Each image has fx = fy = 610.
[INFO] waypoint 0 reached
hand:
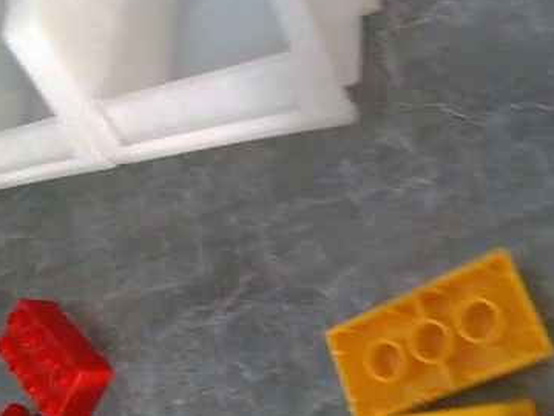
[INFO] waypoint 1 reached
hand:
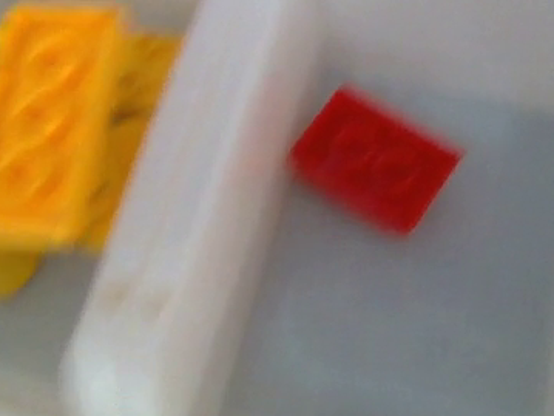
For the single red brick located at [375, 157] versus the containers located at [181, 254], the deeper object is the single red brick.
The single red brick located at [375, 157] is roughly 4.8 cm across.
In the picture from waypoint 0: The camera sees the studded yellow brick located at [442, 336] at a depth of 18.5 cm.
